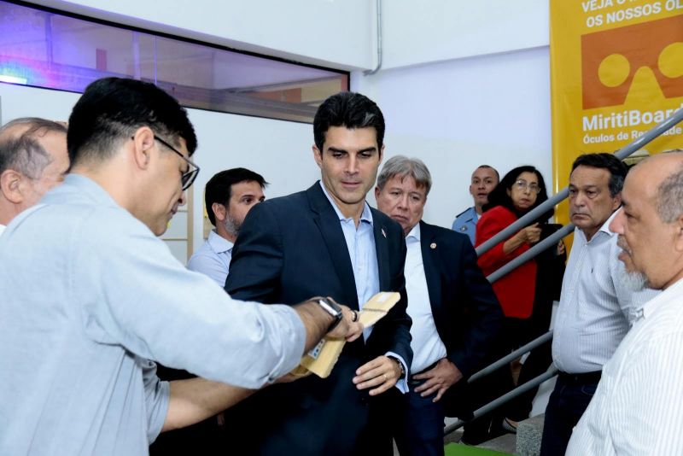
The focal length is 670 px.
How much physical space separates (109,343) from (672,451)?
106 cm

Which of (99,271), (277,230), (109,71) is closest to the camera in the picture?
(99,271)

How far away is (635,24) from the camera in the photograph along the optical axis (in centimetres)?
489

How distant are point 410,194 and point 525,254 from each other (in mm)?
1358

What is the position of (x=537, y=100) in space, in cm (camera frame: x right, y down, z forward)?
(169, -110, 572)

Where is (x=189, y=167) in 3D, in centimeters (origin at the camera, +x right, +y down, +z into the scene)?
(-31, -12, 138)

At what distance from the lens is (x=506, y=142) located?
19.4 feet

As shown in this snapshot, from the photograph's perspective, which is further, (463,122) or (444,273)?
(463,122)

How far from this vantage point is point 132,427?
3.96ft

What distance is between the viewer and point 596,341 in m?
2.92

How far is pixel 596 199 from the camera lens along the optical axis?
3.27 m

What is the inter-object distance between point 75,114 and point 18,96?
361cm

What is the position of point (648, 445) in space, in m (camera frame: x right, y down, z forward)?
(0.60, 0.42, 1.30)

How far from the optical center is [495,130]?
5992mm

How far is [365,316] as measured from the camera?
63.6 inches

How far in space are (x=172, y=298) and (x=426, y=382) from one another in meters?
1.88

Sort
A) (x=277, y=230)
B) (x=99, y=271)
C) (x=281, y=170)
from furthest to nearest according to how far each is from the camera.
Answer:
(x=281, y=170), (x=277, y=230), (x=99, y=271)

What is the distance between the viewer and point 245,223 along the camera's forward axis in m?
1.92

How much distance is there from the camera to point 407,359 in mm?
2061

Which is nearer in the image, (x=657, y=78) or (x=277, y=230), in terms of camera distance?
(x=277, y=230)

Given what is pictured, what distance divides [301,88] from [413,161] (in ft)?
12.0

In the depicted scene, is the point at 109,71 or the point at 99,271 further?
the point at 109,71

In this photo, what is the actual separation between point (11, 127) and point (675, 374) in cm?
187
